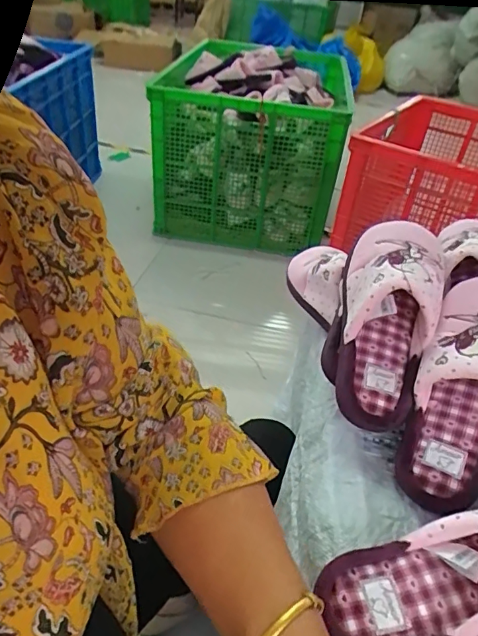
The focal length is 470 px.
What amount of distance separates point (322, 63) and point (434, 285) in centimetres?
177.3

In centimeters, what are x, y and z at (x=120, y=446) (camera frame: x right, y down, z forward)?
(-8.0, 8.8, 32.1)

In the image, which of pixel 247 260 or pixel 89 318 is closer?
pixel 89 318

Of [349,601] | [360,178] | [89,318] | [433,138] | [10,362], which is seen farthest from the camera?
[433,138]

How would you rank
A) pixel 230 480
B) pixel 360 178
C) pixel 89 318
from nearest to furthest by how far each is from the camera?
pixel 89 318 < pixel 230 480 < pixel 360 178

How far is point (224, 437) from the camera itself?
12.94 inches

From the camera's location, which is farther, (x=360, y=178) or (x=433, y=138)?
(x=433, y=138)

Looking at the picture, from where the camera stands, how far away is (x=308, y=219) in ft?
5.174

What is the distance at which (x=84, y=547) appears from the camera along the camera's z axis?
0.859ft

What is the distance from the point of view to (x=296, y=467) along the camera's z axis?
1.710ft

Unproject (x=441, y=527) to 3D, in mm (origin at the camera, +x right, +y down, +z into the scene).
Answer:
(152, 158, 356)

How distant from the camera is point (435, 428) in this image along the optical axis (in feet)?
1.467

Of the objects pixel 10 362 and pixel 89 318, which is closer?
pixel 10 362

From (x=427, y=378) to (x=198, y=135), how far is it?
122.9 centimetres

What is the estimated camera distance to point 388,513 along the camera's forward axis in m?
0.423

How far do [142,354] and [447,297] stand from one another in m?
0.351

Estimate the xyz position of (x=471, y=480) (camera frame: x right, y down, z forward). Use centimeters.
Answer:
(21.0, 14.7, 42.6)

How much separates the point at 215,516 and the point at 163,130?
4.558ft

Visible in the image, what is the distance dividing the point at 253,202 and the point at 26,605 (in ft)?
4.845

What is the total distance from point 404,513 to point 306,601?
0.687 feet

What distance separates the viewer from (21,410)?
22.4cm

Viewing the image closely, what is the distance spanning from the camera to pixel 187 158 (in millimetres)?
1515

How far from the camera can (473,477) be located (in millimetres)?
426
